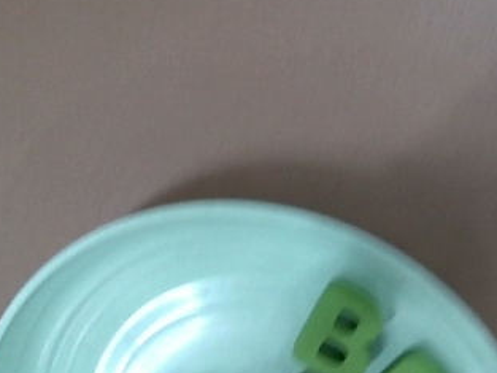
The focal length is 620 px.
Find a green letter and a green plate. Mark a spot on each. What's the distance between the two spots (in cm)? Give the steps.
Green letter: at (339, 334), depth ≈ 21.6 cm
Green plate: at (226, 270), depth ≈ 22.2 cm
Gap across the image ≈ 4.6 cm
Depth gap = 22.2 − 21.6 = 0.6 cm
Distance = √(gap across the image² + depth gap²) = √(4.6² + 0.6²) = 4.6 cm
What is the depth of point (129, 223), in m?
0.20
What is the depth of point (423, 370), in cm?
21.7
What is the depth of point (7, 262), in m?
0.24
